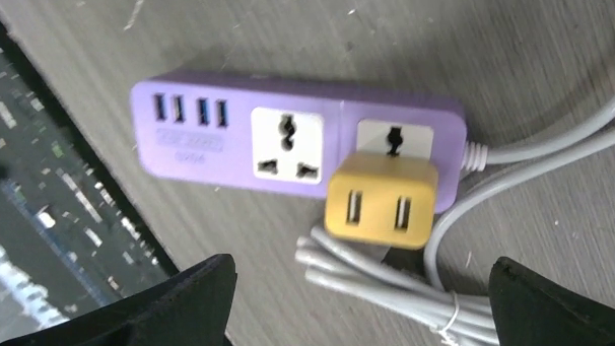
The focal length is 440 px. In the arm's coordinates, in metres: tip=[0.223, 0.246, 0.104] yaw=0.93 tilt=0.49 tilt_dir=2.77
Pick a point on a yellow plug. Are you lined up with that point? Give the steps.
Yellow plug: at (380, 203)
Going straight down, the gripper lands at: (365, 242)
Gap right in the picture ≈ 0.004 m
Gap up in the picture ≈ 0.016 m
Picture right, in the arm's axes = (cos(yaw), sin(yaw)) = (cos(0.93), sin(0.93)) = (0.598, 0.802)
Picture up, in the arm's axes = (-sin(yaw), cos(yaw)) = (-0.802, 0.598)
Move = gap right × picture right + gap up × picture up = 0.004 × (0.598, 0.802) + 0.016 × (-0.802, 0.598) = (-0.010, 0.013) m
New position = tip + move = (0.223, 0.246) + (-0.010, 0.013) = (0.213, 0.259) m
Distance to move = √((-0.010)² + 0.013²) = 0.016 m
Lined up (within 0.02 m)? 0.016 < 0.02, so yes
